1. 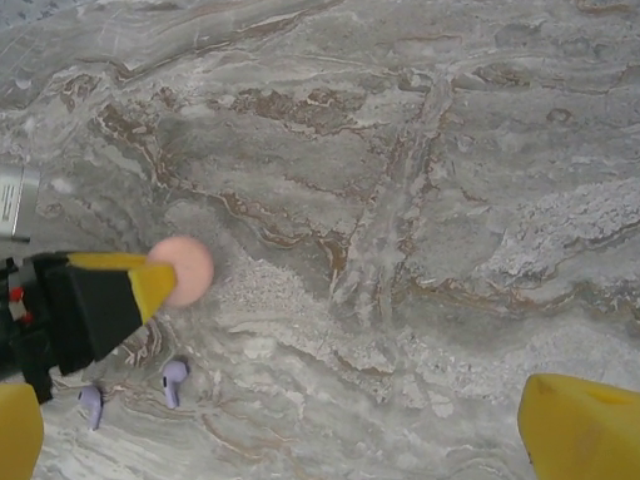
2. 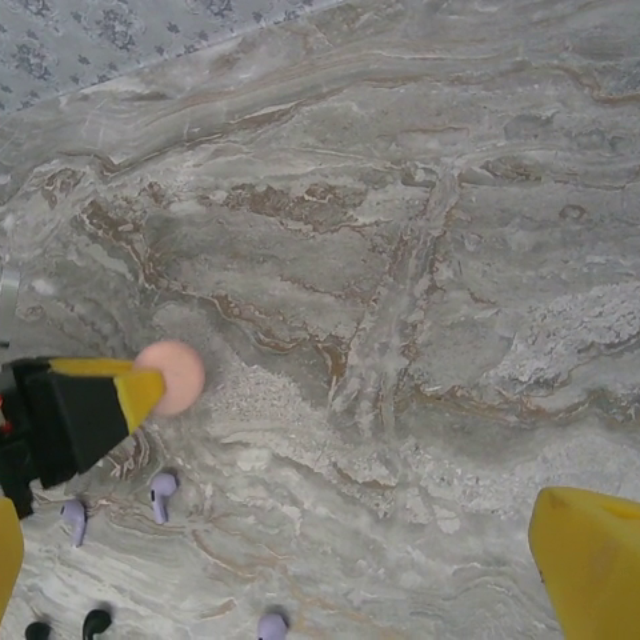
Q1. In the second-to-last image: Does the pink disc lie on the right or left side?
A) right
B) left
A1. B)

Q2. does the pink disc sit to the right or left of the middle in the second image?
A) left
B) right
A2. A)

